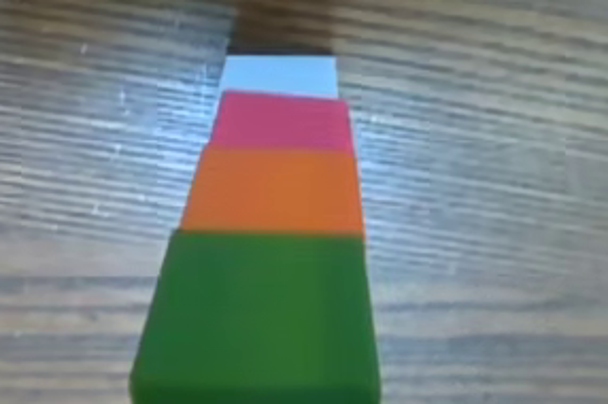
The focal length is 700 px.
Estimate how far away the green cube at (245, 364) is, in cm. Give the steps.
Real span: about 2.6 cm
Opposite edges: (134, 364), (377, 364)
Span in pixels = 377 - 134 = 243 px
Depth = focal length * real span / span in pixels = 700 * 2.6 / 243 = 7.5 cm
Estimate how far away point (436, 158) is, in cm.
17.6
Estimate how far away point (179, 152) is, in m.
0.176
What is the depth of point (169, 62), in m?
0.165
